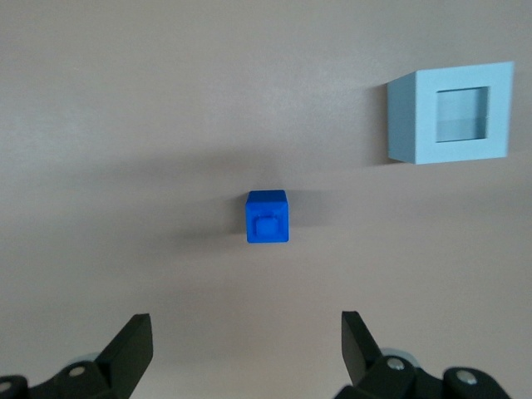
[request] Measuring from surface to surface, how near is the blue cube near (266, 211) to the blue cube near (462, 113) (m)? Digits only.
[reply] 0.129
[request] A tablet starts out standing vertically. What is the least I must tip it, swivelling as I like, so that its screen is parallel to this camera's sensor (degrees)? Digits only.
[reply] 78
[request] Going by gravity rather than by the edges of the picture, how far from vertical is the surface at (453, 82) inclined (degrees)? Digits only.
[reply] 88
